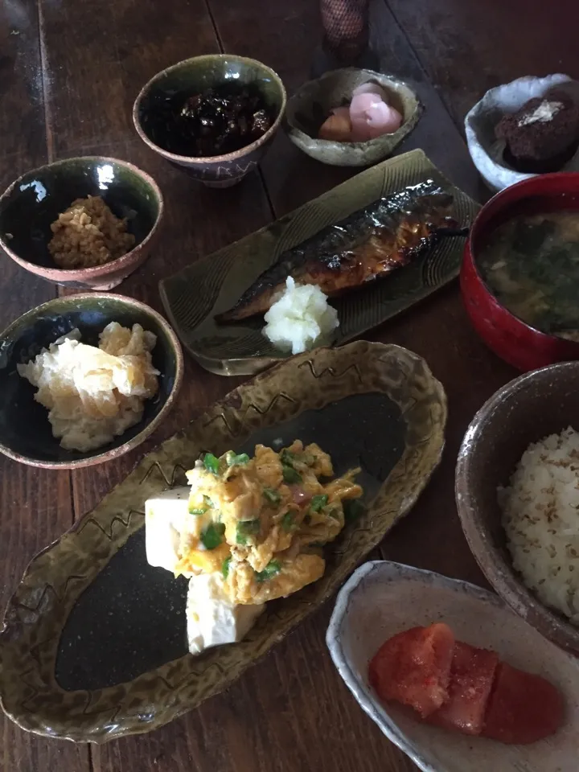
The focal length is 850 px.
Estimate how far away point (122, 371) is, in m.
0.48
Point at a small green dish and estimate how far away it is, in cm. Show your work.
Pixel: (199, 83)
Edges: (133, 113), (284, 108)
Size in the image = √((284 - 133)² + (113 - 108)²) = 151 px
Physical size ≈ 10.8 cm
Distance = focal length × physical size / size in the image = 850 × 10.8 / 151 = 60.8 cm
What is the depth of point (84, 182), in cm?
58.1
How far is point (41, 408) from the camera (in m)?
0.51
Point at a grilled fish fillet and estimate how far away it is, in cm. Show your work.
Pixel: (355, 248)
Edges: (215, 318), (451, 202)
Size in the image = √((451 - 215)² + (318 - 202)²) = 263 px
Physical size ≈ 17.5 cm
Distance = focal length × physical size / size in the image = 850 × 17.5 / 263 = 56.6 cm
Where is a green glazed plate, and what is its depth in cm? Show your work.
Pixel: (287, 232)
Edges: (176, 329), (470, 199)
Size in the image = √((470 - 176)² + (329 - 199)²) = 321 px
Physical size ≈ 21.5 cm
Distance = focal length × physical size / size in the image = 850 × 21.5 / 321 = 56.9 cm
